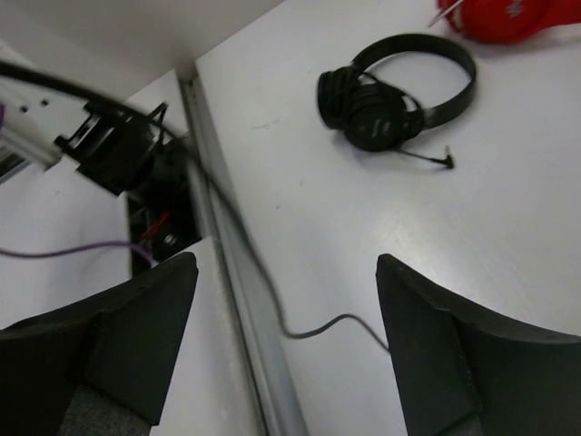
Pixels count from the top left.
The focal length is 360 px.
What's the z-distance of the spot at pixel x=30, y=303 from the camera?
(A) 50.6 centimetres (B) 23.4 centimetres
(A) 50.6 centimetres
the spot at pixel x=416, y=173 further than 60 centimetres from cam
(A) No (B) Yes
(A) No
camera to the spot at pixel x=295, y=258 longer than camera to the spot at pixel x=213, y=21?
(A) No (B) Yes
(A) No
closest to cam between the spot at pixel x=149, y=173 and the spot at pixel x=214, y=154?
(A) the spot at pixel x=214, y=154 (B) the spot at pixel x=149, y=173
(B) the spot at pixel x=149, y=173
